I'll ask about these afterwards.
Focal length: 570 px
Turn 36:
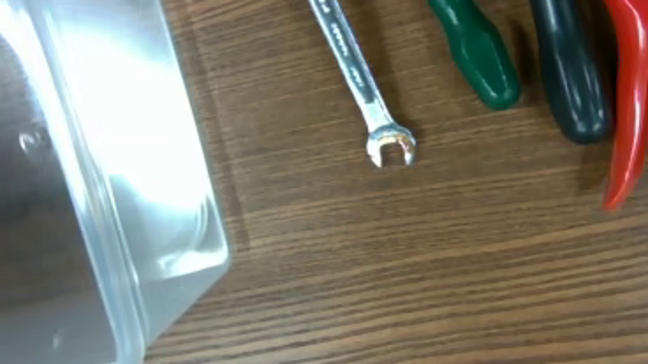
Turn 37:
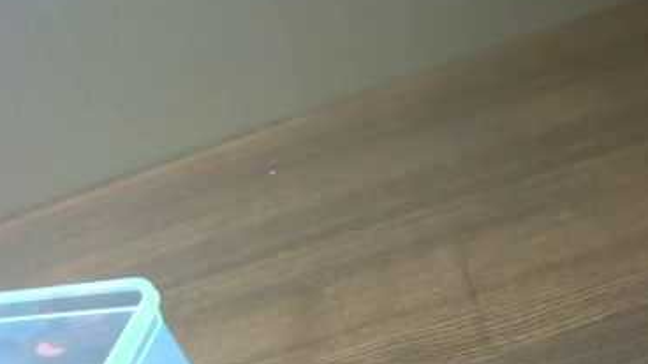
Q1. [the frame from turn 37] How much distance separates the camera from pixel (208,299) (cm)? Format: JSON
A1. {"estimate_cm": 41.7}

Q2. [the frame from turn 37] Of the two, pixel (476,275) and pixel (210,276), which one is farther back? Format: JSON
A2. {"estimate": "pixel (210,276)"}

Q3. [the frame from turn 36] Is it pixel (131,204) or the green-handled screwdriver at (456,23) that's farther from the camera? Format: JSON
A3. {"estimate": "pixel (131,204)"}

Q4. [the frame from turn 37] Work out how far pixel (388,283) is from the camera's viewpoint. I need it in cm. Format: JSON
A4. {"estimate_cm": 36.5}

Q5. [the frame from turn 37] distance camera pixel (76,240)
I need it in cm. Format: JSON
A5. {"estimate_cm": 56.5}

